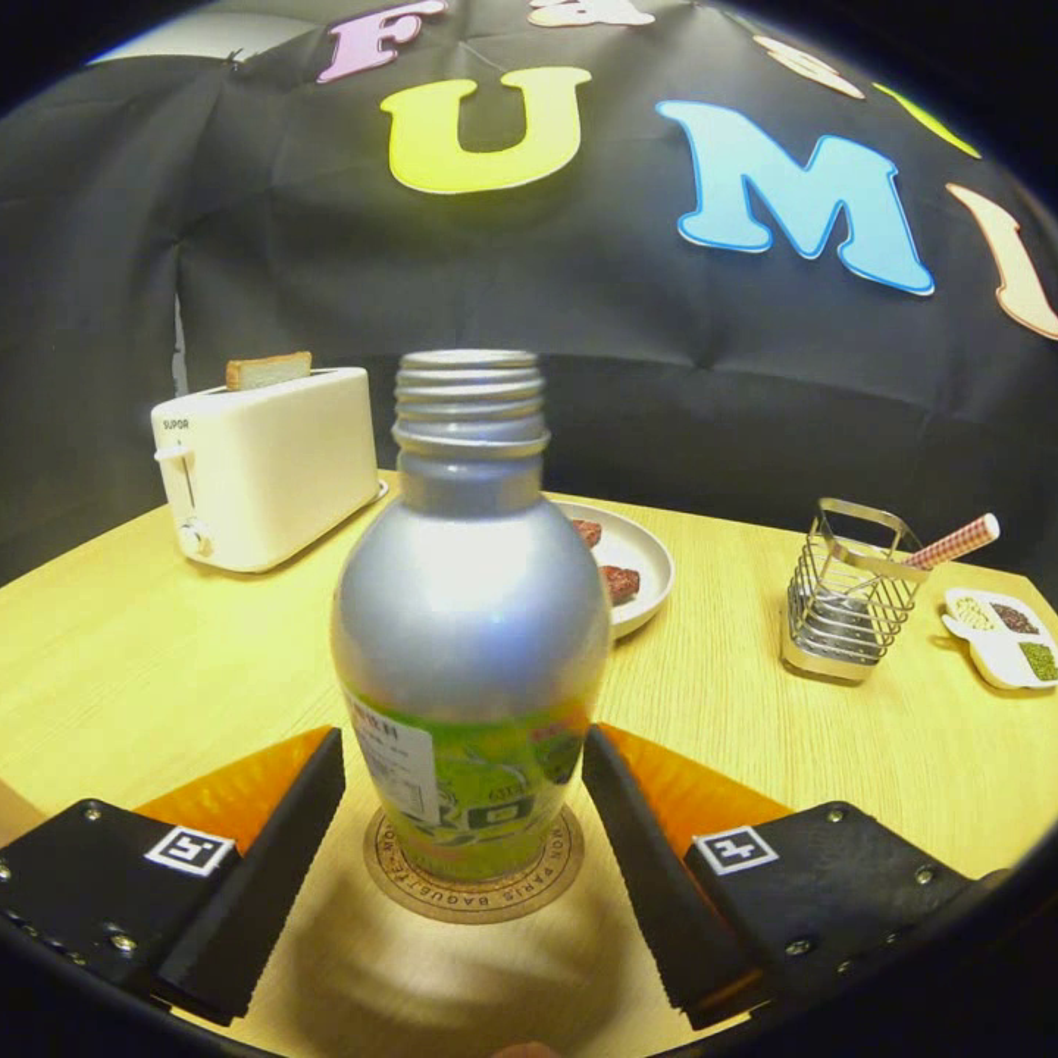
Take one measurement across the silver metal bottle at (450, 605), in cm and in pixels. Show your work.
Real size ≈ 5.6 cm
Endpoints: (341, 575), (607, 650)
Size in pixels = sqrt((607 - 341)^2 + (650 - 575)^2) = 276 px
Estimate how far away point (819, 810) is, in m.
0.065
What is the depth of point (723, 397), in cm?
43.4
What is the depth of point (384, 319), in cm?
58.0
